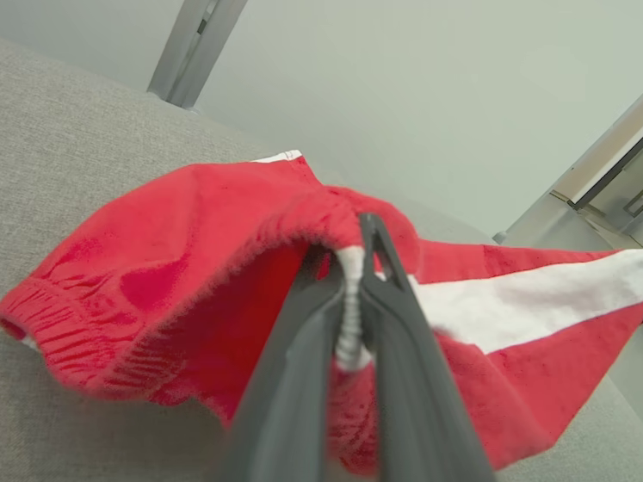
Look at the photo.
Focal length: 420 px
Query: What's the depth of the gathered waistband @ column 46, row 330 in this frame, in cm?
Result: 15.1 centimeters
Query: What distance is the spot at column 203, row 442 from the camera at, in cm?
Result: 19.5 centimeters
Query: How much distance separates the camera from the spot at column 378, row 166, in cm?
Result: 93.0 centimeters
